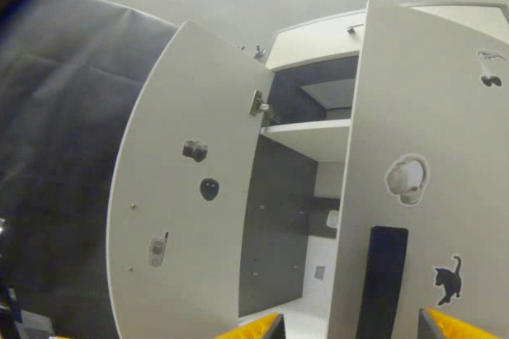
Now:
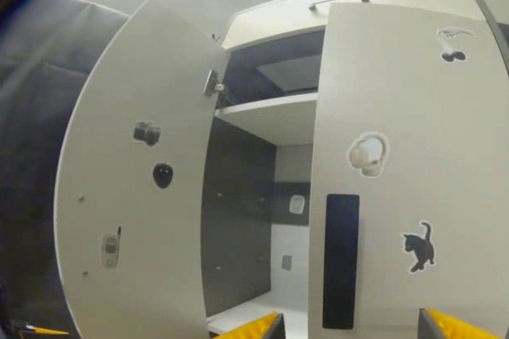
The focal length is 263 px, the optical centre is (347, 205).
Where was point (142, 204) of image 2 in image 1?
[189, 215]
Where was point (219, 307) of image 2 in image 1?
[251, 309]
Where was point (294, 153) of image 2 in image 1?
[333, 169]
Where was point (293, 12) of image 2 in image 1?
[331, 34]
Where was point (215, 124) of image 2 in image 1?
[261, 142]
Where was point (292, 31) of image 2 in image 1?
[331, 55]
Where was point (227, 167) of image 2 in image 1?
[270, 181]
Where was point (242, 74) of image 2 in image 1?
[286, 93]
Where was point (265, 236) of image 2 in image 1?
[301, 247]
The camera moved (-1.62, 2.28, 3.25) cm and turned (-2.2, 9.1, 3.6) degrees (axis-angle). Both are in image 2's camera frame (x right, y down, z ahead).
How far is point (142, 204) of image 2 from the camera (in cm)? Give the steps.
Match in image 1: (189, 215)
Lens distortion: too large to triangulate
Estimated depth ≈ 30.1 cm
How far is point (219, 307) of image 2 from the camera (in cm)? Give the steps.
Match in image 1: (251, 309)
Lens distortion: too large to triangulate
Estimated depth ≈ 50.3 cm
